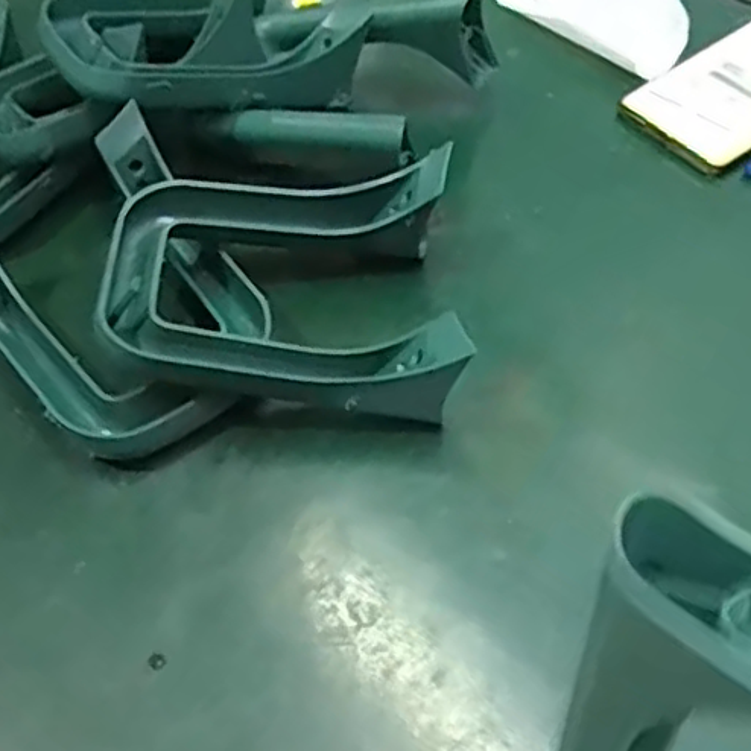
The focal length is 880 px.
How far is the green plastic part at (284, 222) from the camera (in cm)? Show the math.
Edge pixels: (93, 324), (463, 324)
Actual size ~ 17.6 cm
Size in the image = 463 - 93 = 370 px
Depth = focal length * actual size / size in the image = 880 * 17.6 / 370 = 41.9 cm
